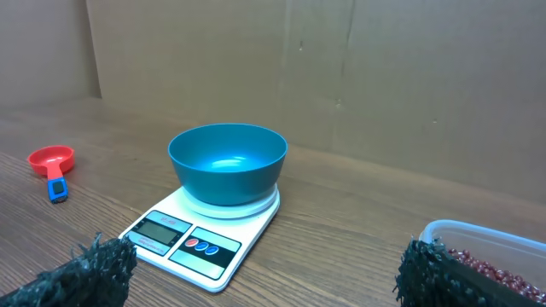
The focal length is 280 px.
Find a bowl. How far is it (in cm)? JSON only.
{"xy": [226, 154], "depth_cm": 47.0}
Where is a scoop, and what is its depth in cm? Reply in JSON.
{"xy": [52, 159], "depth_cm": 51.0}
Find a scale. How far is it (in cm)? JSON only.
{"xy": [194, 237], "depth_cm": 33.7}
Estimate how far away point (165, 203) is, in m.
0.392
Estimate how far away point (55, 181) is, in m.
0.436
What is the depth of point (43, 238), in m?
0.349
